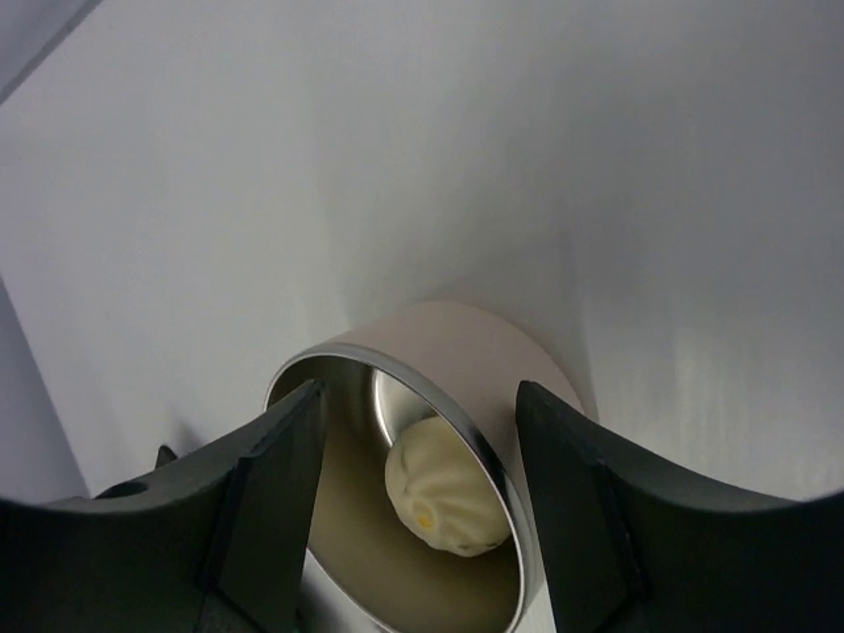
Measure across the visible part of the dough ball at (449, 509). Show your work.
Physical size: about 5.2 cm
Opposite edges: (408, 427), (472, 555)
Apparent size = sqrt((472 - 408)^2 + (555 - 427)^2) = 143 px
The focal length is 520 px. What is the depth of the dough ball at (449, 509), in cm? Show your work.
Distance = focal length * physical size / apparent size = 520 * 5.2 / 143 = 18.9 cm
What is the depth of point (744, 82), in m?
0.131
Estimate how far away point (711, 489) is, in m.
0.071
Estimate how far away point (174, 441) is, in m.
0.423
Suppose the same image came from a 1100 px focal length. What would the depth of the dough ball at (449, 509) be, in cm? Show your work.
Distance = focal length * physical size / apparent size = 1100 * 5.2 / 143 = 40.0 cm
